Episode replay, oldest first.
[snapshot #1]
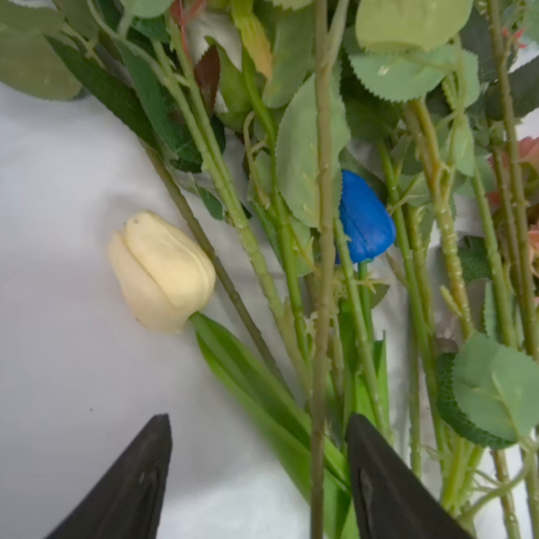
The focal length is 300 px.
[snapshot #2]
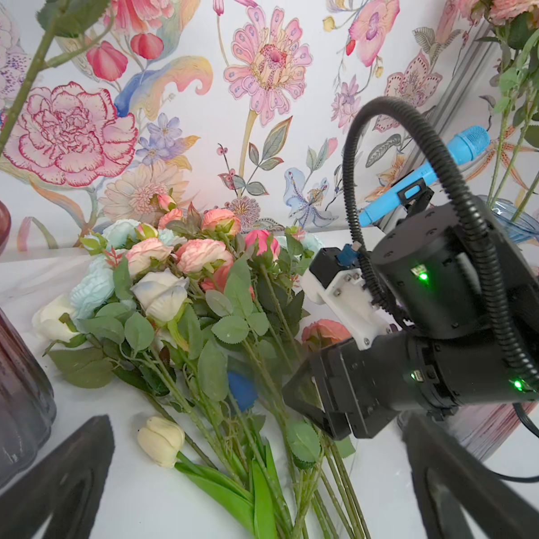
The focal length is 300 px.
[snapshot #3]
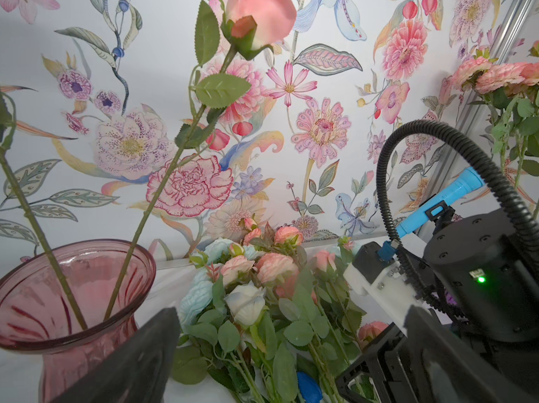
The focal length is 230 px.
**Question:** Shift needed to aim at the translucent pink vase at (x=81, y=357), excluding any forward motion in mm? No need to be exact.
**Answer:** 156 mm to the left, 94 mm down

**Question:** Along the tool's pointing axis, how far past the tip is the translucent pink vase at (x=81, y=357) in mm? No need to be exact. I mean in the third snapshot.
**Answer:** about 39 mm

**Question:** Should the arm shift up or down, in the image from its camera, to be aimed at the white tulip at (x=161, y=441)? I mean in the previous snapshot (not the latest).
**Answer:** down

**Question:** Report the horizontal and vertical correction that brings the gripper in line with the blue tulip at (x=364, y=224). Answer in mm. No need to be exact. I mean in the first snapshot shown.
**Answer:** 46 mm to the right, 42 mm up

